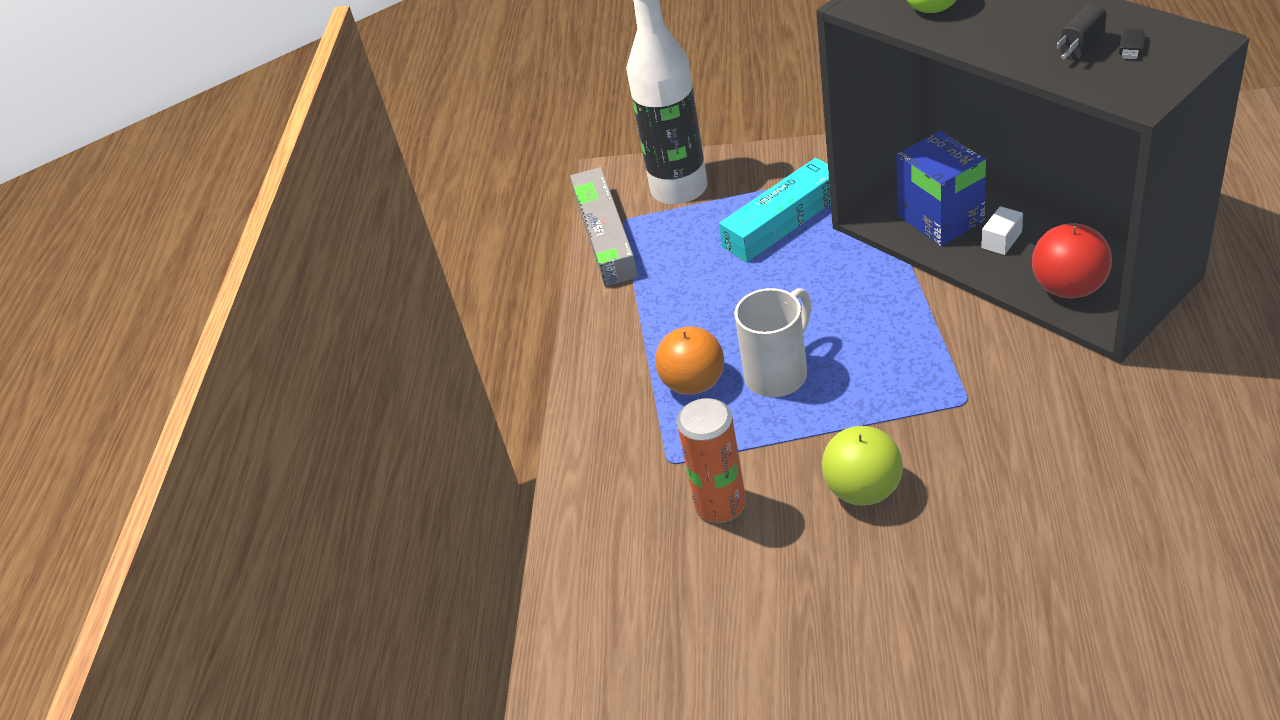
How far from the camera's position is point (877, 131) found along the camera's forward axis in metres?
1.56

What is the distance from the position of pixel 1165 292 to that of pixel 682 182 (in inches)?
23.48

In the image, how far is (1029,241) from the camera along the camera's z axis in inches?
59.74

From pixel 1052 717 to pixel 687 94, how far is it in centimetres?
84.2

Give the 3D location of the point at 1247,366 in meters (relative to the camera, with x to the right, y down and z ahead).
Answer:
(0.625, 0.007, 1.350)

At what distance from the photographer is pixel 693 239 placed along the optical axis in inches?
64.27

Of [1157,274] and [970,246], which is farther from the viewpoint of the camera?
[970,246]

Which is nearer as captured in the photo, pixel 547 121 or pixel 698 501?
pixel 698 501

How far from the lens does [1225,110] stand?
127.4cm

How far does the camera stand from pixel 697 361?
4.584 ft

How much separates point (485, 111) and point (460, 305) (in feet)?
2.30

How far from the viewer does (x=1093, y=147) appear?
1453 millimetres

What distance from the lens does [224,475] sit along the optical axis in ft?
4.01

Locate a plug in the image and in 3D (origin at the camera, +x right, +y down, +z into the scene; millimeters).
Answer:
[1131, 43], at (467, -301, 1247)

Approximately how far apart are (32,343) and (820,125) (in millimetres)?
1793

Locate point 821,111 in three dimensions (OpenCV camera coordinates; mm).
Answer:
(412, -564, 2978)

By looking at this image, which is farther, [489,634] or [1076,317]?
[489,634]

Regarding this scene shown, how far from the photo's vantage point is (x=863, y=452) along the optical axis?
1.26m
